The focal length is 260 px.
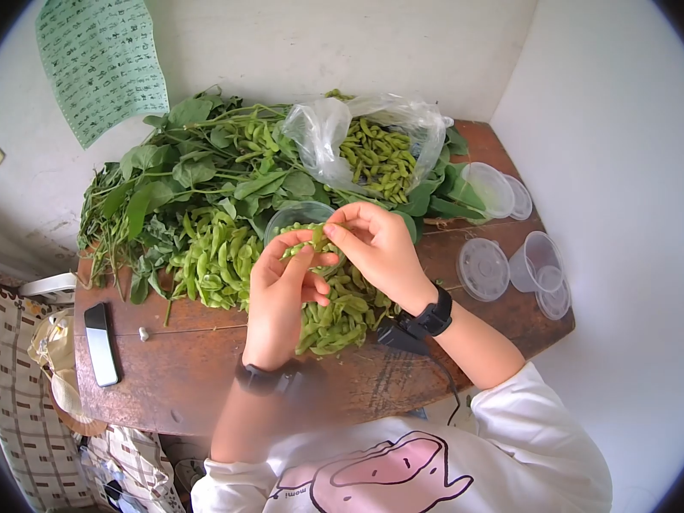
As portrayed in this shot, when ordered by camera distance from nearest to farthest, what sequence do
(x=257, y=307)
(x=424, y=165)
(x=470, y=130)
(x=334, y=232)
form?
1. (x=257, y=307)
2. (x=334, y=232)
3. (x=424, y=165)
4. (x=470, y=130)

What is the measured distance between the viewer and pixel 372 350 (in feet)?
1.243

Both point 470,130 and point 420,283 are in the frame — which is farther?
point 470,130

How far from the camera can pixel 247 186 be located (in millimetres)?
365

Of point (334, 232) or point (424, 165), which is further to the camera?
point (424, 165)

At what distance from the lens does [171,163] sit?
35.4 centimetres

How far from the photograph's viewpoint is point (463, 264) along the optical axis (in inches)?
16.97

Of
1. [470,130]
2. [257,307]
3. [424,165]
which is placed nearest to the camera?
[257,307]

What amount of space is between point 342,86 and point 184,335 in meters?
0.558

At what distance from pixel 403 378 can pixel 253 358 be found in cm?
23.6

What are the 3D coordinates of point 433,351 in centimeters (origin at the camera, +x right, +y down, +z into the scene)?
(11.3, 11.7, 29.4)

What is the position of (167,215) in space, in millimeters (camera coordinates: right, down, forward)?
(-302, -70, 376)

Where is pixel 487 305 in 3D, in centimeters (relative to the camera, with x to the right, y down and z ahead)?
(26.5, 8.9, 42.0)

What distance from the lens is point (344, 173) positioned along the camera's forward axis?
1.221 feet

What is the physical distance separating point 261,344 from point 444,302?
0.197 m

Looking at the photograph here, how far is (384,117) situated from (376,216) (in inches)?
12.27

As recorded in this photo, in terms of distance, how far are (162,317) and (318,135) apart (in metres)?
0.383

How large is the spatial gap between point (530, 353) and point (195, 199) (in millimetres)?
699

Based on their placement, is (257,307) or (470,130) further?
(470,130)

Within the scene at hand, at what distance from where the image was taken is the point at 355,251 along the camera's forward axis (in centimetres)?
26.7

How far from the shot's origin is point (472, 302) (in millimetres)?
423

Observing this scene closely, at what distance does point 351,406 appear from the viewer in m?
0.339

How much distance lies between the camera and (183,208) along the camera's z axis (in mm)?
422
